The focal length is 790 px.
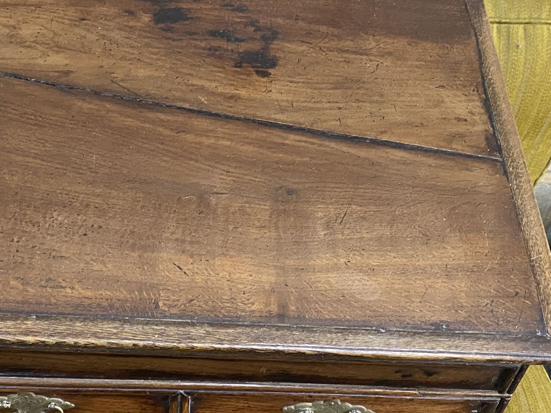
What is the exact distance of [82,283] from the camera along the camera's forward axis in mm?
671

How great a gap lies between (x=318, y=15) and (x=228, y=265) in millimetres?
419

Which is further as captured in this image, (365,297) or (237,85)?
(237,85)

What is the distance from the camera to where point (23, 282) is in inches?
26.1

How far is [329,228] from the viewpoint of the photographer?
75 centimetres

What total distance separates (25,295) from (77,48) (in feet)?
1.18

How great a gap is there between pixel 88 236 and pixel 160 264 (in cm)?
7

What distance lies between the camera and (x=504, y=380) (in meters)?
0.75

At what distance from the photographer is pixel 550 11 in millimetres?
1258

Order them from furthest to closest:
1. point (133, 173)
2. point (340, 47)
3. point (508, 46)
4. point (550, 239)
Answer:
point (550, 239)
point (508, 46)
point (340, 47)
point (133, 173)

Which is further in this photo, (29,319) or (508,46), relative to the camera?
(508,46)

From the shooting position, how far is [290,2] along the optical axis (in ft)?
3.32

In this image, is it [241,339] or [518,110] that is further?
[518,110]

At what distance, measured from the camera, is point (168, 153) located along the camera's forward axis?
31.5 inches

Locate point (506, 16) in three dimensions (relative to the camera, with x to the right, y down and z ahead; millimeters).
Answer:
(333, -274, 1239)

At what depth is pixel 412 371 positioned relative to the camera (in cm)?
73

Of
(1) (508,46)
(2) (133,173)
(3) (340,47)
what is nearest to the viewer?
(2) (133,173)

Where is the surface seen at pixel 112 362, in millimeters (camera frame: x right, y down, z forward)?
(-150, 143, 702)

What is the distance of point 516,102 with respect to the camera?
4.17ft

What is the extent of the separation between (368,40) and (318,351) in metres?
0.45

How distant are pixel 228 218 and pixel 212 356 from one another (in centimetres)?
13

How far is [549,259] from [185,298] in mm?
336

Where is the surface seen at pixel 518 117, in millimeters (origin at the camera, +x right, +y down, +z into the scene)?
(372, -133, 1296)
